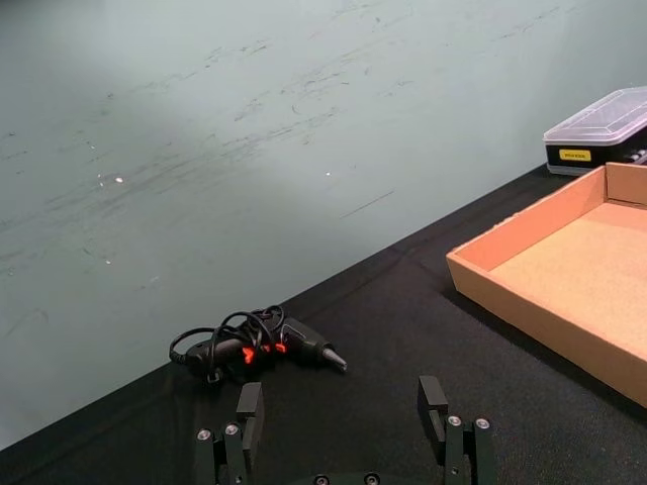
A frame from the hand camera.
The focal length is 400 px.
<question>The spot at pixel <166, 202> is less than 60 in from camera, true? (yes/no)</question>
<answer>yes</answer>
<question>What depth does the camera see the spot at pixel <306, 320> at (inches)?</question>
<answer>16.2 in</answer>
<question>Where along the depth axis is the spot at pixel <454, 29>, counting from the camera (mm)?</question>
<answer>710 mm</answer>
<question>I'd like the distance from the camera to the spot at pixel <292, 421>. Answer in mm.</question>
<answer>301 mm</answer>
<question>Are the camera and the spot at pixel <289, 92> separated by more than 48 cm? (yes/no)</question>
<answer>yes</answer>
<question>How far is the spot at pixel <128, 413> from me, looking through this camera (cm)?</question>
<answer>38.3 cm</answer>
